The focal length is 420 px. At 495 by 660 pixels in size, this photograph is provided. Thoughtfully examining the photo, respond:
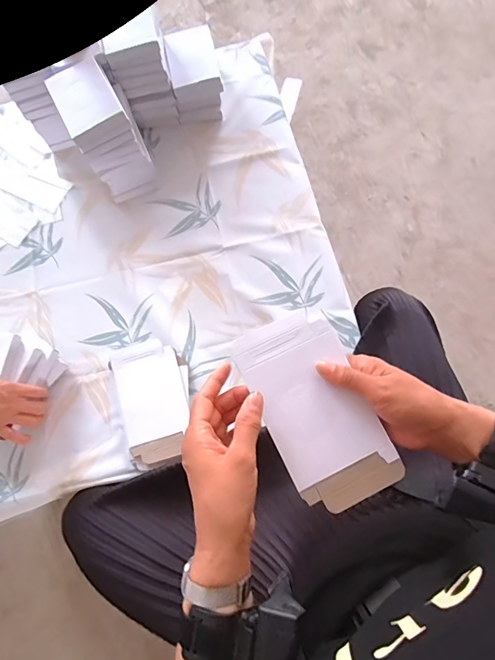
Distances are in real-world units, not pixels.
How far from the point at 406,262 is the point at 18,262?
101.1 cm

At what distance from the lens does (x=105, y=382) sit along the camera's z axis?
70.1cm

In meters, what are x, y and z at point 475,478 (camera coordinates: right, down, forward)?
(0.194, 0.126, 0.358)

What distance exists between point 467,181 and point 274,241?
90.9 cm

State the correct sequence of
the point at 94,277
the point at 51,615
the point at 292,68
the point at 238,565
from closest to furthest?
the point at 238,565
the point at 94,277
the point at 51,615
the point at 292,68

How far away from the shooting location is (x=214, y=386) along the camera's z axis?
0.414 metres

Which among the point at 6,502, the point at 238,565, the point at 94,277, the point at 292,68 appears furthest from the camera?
the point at 292,68

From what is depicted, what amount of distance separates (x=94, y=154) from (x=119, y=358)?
0.331 meters

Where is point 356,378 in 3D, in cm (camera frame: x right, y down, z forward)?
(10.1, 4.5, 39.4)

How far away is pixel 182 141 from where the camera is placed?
0.831m

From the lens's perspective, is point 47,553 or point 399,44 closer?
point 47,553

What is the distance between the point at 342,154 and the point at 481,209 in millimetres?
465

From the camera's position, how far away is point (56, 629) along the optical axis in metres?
1.029

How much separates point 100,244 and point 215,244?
0.703 ft

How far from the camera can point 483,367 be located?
1.134 m

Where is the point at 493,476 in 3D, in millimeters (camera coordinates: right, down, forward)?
(207, 124, 354)

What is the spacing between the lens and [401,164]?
134.0 cm

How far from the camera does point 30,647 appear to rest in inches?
40.31

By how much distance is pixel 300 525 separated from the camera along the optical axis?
57.3 centimetres

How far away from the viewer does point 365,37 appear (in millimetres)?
1569

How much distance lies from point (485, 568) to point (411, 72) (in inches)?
65.76

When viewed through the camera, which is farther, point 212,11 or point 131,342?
point 212,11

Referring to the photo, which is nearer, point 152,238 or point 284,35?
point 152,238
